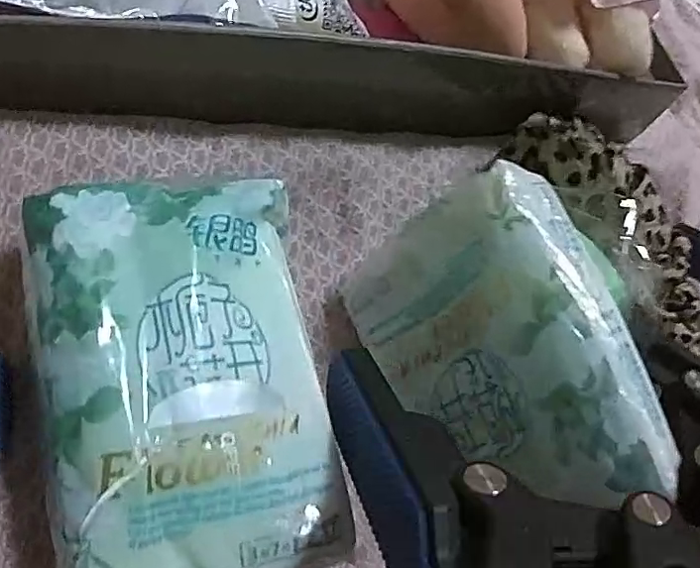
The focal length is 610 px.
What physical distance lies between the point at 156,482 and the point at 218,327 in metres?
0.028

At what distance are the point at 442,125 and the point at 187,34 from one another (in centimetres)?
8.6

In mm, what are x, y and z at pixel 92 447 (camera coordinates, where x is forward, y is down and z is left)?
(86, 26, 38)

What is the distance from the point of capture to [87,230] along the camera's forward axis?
94 millimetres

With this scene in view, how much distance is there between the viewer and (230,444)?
0.310 feet

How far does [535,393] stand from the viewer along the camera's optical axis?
114mm

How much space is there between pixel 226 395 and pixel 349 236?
0.216ft

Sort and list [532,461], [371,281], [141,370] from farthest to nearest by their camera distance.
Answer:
[371,281]
[532,461]
[141,370]

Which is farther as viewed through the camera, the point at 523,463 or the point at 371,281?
the point at 371,281

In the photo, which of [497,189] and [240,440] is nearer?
[240,440]

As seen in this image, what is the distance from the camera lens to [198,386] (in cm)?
9.5

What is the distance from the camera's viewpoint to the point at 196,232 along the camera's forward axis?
10.4cm

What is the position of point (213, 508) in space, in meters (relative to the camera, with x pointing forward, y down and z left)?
(0.090, 0.036, 0.020)

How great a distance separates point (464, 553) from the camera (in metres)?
0.078

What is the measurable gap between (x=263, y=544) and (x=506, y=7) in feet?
0.522

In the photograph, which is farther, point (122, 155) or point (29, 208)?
point (122, 155)

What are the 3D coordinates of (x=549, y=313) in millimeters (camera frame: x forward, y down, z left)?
(112, 6, -39)

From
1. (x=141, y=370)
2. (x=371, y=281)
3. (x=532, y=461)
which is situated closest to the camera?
(x=141, y=370)

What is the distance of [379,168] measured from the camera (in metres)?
0.159

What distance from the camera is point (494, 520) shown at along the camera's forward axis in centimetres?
7.9

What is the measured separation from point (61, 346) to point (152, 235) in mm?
24

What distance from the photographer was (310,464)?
10.0 cm

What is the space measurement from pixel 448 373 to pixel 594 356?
0.104 feet
